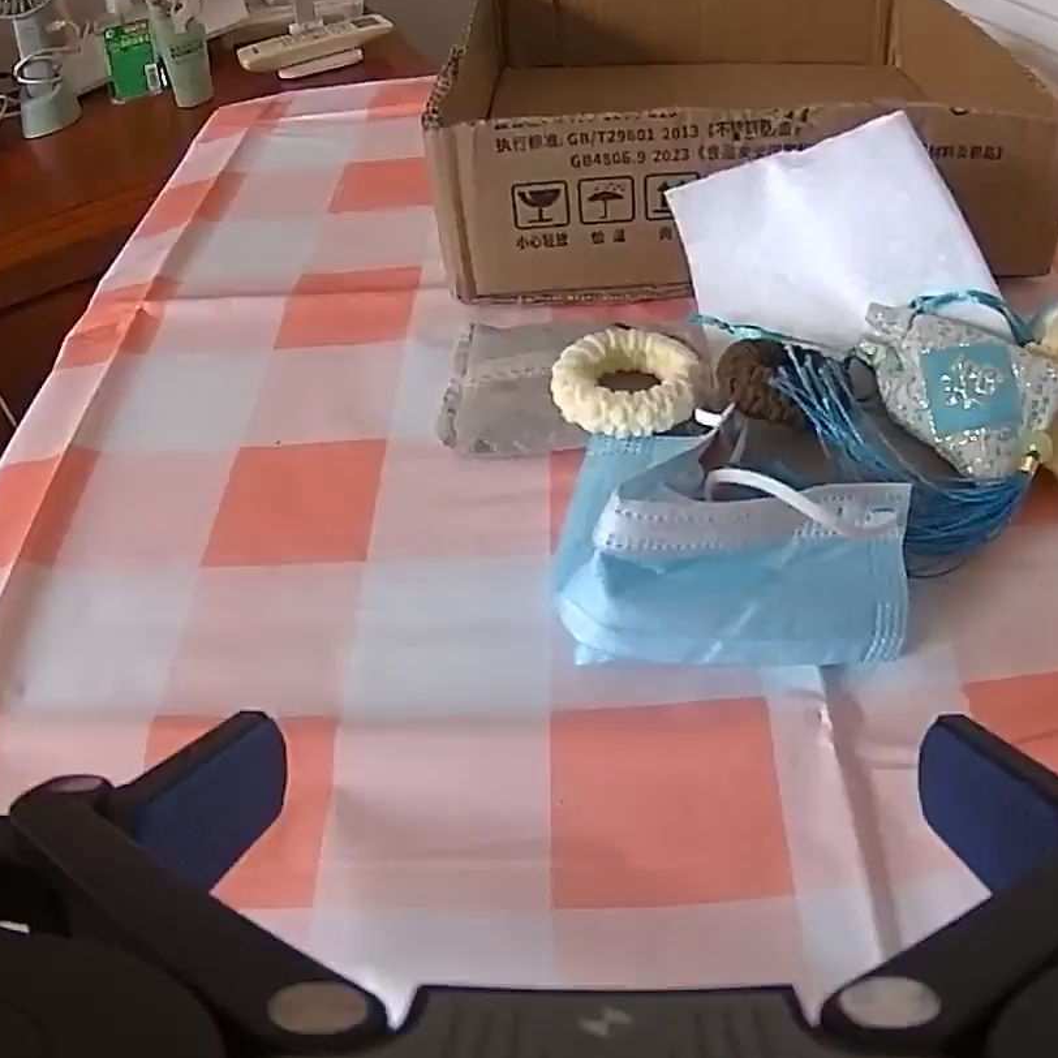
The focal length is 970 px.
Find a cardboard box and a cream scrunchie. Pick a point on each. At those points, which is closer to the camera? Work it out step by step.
Cardboard box: pixel (583, 160), depth ≈ 33.3 cm
Cream scrunchie: pixel (654, 408), depth ≈ 29.0 cm
Depths: 29.0 < 33.3
Closer to the camera: cream scrunchie
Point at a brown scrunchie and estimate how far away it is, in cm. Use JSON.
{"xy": [748, 366], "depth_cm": 28.5}
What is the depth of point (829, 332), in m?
0.332
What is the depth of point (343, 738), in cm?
24.0
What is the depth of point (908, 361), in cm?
29.2
